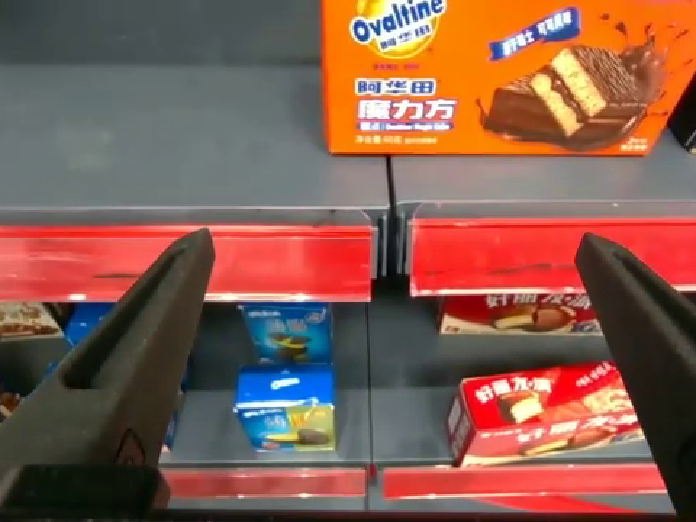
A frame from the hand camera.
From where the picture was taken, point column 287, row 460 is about 53 centimetres away.
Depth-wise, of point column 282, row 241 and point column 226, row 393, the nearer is point column 282, row 241.
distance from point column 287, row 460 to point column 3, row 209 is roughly 40 centimetres
